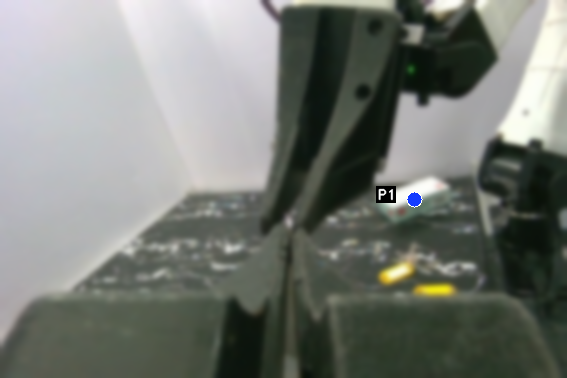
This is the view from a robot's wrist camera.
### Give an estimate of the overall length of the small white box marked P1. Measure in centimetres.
12.3 centimetres

